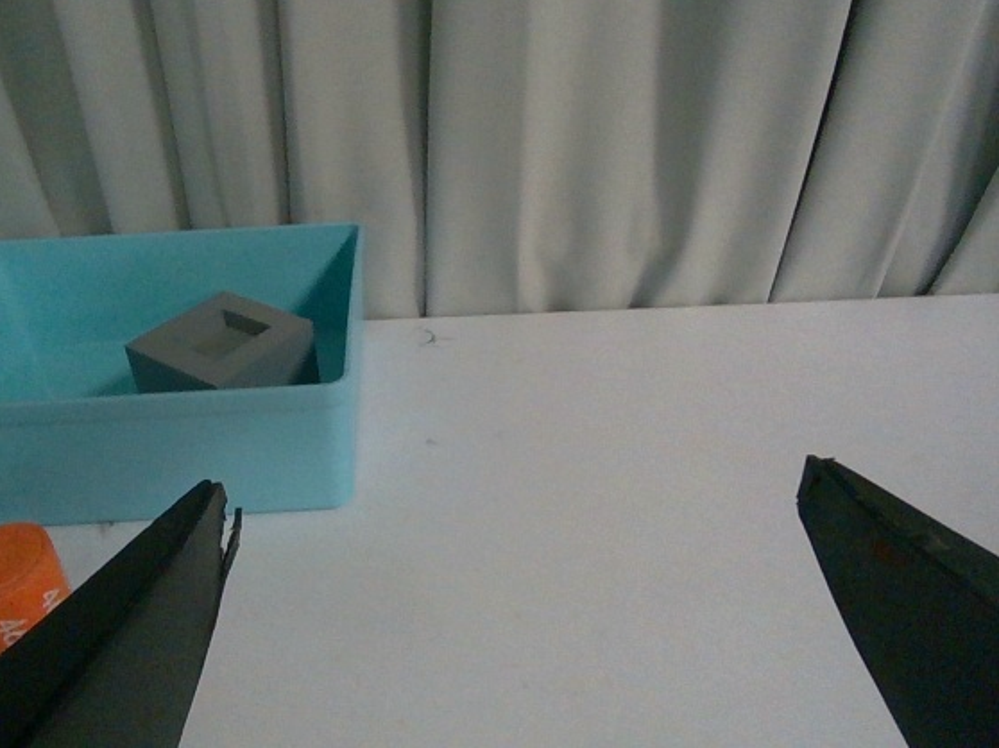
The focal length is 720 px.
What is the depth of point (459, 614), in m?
0.383
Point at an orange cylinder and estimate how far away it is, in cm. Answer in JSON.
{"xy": [2, 578], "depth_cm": 30.9}
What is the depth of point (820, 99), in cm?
54.0
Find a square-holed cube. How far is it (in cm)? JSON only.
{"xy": [233, 340], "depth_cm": 49.1}
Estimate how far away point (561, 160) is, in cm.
57.4
